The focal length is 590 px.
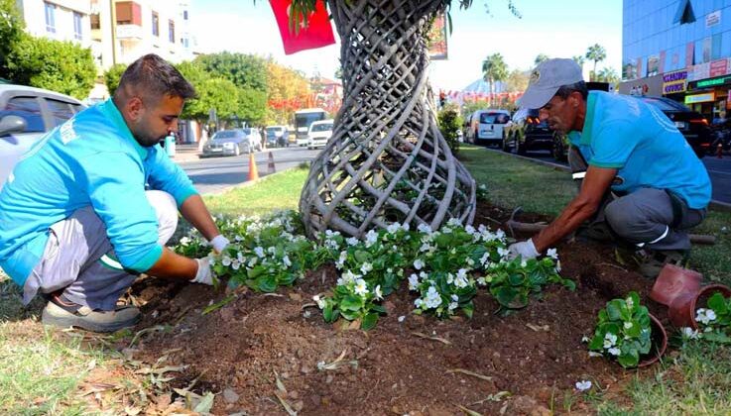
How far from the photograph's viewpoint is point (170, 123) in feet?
9.30

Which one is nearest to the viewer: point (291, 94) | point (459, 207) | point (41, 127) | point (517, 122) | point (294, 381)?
point (294, 381)

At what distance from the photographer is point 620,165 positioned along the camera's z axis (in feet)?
9.16

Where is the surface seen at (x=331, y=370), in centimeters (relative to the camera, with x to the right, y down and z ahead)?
(-13, 61, 220)

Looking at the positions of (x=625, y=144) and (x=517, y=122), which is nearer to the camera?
(x=625, y=144)

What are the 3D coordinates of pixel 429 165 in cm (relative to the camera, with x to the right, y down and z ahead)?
(35, -23, 325)

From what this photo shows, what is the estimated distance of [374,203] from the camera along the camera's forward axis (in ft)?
10.6

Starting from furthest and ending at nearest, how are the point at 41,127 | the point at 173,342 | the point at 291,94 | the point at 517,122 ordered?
the point at 291,94 → the point at 517,122 → the point at 41,127 → the point at 173,342

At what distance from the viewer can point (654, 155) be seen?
3.11 meters

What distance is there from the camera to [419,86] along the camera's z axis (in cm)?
320

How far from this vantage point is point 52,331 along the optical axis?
9.10 ft

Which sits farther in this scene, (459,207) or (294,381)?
(459,207)

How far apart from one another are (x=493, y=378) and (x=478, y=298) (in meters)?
0.47

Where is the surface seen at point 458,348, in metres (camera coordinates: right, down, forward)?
(0.36, 0.54, 2.28)

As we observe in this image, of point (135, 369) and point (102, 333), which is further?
point (102, 333)

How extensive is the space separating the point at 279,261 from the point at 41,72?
1066 inches

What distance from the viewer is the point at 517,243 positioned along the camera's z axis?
3.01 meters

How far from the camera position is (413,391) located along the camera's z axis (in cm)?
209

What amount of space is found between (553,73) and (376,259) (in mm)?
1300

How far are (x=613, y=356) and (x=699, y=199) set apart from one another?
1.41m

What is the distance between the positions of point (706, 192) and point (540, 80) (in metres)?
1.13

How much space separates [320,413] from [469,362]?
1.95ft

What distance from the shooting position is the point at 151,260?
2.62 metres
